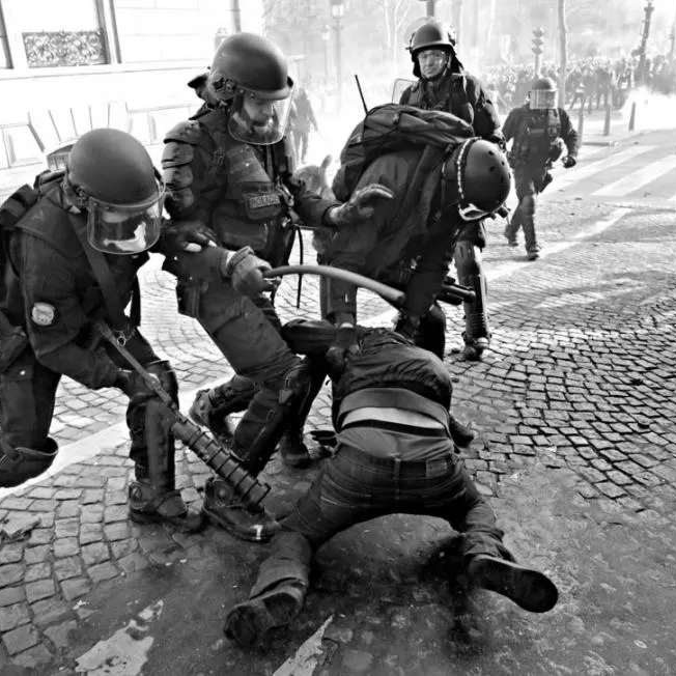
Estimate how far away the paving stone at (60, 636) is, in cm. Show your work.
Edges: (44, 635), (77, 624)
Real size ≈ 13.2 cm
Size in pixels = √((77 − 44)² + (635 − 624)²) = 35 px
Focal length ≈ 670 px
Distance from the camera = focal length × real size ÷ size in pixels = 670 × 13.2 ÷ 35 = 252.7 cm
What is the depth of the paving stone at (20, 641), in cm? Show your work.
Edges: (5, 646), (38, 631)
Real size ≈ 13.8 cm
Size in pixels = √((38 − 5)² + (646 − 631)²) = 36 px
Distance from the camera = focal length × real size ÷ size in pixels = 670 × 13.8 ÷ 36 = 256.8 cm
